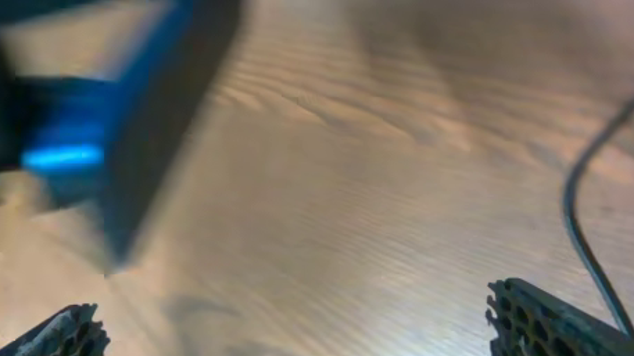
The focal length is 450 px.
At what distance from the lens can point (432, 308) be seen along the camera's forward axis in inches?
11.82

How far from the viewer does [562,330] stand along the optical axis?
0.078m

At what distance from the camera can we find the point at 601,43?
0.284 meters

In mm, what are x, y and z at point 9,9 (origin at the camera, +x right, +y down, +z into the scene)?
(-82, -45, 111)

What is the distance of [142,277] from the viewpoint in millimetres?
482

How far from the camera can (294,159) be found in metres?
0.401

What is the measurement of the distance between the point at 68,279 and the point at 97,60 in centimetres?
35.3

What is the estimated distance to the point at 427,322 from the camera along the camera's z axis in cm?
30.0

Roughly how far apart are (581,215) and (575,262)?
0.088 ft

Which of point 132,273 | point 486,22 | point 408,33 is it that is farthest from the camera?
point 132,273

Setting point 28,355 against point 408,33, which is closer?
point 28,355

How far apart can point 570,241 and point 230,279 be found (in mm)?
268

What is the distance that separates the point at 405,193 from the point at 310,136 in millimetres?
107

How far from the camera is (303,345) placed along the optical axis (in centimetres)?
34.6

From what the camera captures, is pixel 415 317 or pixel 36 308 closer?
pixel 415 317

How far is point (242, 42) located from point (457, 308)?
35.0 centimetres

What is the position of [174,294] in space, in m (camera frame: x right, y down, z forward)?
(-0.145, 0.118, 0.446)

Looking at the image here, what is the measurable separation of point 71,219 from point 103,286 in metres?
0.149

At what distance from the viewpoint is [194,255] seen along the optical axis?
44.4 centimetres

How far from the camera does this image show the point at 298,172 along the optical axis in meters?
0.394

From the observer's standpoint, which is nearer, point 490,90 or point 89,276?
point 490,90

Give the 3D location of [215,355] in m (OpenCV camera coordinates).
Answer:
(-0.090, 0.157, 0.394)

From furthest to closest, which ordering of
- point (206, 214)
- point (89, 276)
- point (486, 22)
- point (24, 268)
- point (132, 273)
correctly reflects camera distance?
1. point (24, 268)
2. point (89, 276)
3. point (132, 273)
4. point (206, 214)
5. point (486, 22)
